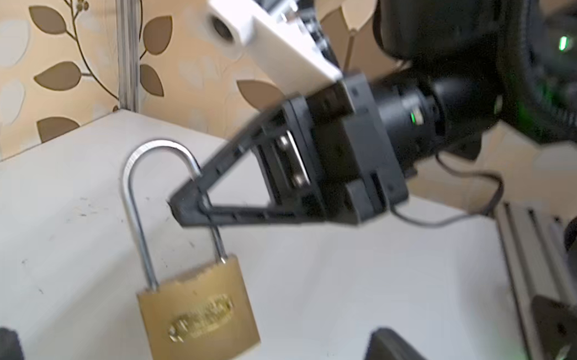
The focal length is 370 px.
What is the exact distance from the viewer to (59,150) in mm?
569

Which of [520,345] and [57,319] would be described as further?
[520,345]

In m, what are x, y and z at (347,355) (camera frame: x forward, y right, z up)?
(0.372, 0.046, -0.145)

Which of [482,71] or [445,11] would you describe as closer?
[445,11]

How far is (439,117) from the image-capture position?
23.4 cm

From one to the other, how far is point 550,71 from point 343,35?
44.1 centimetres

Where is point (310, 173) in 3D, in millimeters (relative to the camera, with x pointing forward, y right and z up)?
(203, 9, 4)

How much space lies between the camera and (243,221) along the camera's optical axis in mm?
197

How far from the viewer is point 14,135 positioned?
551 millimetres

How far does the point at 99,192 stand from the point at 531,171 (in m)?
0.63

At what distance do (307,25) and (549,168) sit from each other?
0.53 meters

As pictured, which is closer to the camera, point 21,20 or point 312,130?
point 312,130

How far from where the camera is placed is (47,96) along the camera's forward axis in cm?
59.9

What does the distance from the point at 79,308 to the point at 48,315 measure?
0.094ft

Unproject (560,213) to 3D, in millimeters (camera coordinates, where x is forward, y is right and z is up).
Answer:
(653, 373, -38)

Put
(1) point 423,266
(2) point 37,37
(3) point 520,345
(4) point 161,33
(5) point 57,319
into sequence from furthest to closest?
(4) point 161,33, (2) point 37,37, (1) point 423,266, (3) point 520,345, (5) point 57,319

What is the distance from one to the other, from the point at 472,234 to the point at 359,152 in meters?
0.45

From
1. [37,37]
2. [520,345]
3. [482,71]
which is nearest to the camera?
[482,71]

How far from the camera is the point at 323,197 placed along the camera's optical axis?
8.08 inches

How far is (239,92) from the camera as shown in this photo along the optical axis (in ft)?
2.40

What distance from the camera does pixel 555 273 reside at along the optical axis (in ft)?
1.75

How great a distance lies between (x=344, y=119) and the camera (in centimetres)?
18.4

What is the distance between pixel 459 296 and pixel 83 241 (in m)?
0.43
